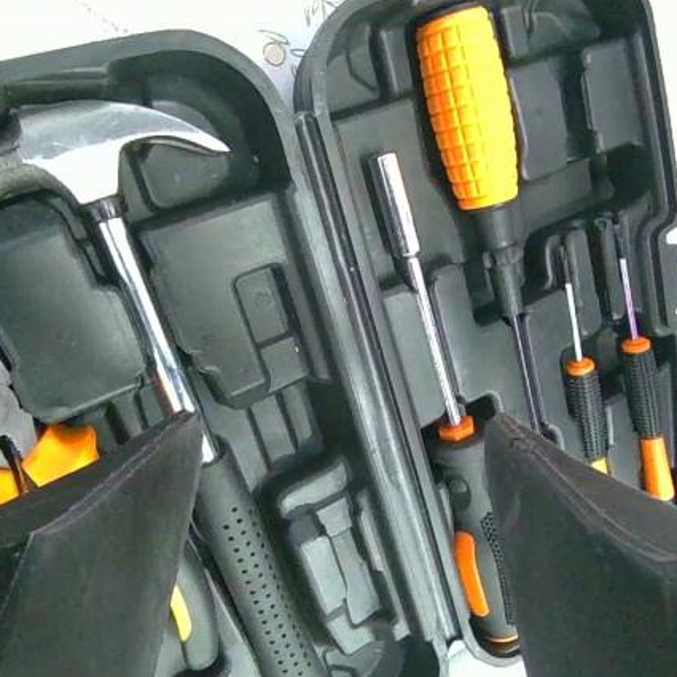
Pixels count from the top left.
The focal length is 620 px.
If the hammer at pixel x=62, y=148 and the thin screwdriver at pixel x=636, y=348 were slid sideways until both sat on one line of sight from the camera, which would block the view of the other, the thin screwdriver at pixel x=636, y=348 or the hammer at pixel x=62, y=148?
the hammer
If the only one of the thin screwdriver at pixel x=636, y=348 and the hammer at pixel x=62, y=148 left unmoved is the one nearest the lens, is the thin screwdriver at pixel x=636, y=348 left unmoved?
no
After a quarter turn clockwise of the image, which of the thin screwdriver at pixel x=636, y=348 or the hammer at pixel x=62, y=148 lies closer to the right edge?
the hammer
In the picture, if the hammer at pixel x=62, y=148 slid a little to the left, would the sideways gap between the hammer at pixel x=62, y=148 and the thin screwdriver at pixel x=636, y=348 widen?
yes
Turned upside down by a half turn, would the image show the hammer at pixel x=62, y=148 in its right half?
yes
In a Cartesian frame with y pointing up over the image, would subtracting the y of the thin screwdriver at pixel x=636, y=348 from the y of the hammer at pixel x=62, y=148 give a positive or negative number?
positive
